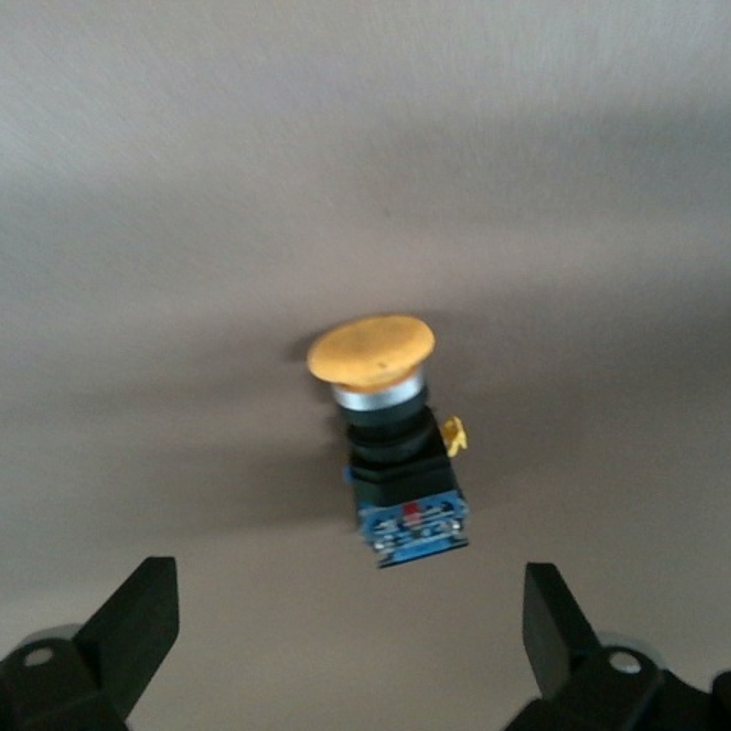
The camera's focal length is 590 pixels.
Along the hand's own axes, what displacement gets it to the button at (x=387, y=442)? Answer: 1.0 centimeters right / 4.0 centimeters up / 1.8 centimeters forward
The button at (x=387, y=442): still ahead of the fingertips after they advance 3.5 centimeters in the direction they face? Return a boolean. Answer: False
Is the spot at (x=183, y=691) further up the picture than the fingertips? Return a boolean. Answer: False
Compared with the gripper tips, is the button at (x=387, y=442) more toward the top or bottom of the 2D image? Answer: Top
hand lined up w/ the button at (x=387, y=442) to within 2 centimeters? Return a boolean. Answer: False
